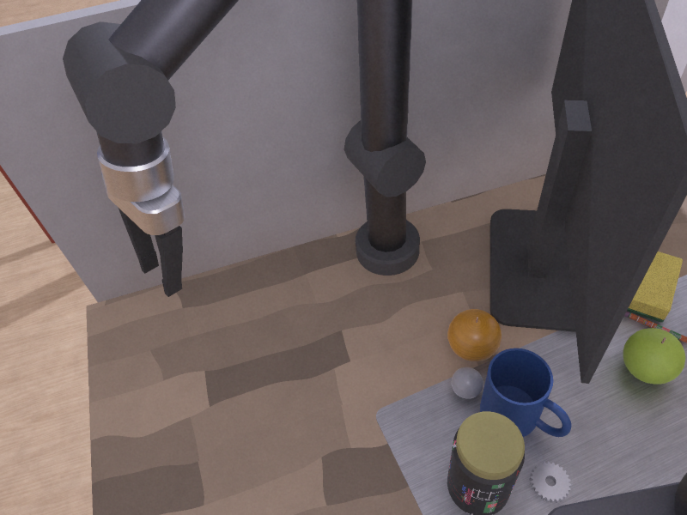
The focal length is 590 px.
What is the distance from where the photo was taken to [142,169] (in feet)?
1.829

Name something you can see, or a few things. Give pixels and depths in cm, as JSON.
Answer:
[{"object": "ball", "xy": [467, 383], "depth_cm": 73.6}, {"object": "monitor", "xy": [597, 181], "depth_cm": 61.8}, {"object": "mug", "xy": [522, 385], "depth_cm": 75.2}, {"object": "gear", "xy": [546, 489], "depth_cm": 67.6}]

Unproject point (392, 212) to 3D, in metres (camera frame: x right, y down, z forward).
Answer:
(0.068, -0.062, 0.819)

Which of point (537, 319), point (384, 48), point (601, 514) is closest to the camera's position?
point (601, 514)

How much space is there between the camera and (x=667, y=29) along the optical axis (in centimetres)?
192.2

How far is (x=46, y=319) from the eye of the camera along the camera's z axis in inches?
81.09

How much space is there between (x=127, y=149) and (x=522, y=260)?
23.09 inches

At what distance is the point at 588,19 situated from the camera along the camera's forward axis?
0.712 m

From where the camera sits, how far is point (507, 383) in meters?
0.760

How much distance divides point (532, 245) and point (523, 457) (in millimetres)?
344

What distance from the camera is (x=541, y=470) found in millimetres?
690

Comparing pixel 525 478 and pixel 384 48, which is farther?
pixel 525 478

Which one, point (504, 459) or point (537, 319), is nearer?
point (504, 459)

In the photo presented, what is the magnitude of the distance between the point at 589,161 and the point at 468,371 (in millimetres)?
289

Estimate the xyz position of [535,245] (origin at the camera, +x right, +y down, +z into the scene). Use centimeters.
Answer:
(26.8, -1.7, 82.4)

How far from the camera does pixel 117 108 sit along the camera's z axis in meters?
0.495

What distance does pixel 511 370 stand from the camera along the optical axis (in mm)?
734

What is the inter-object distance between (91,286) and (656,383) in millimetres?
849
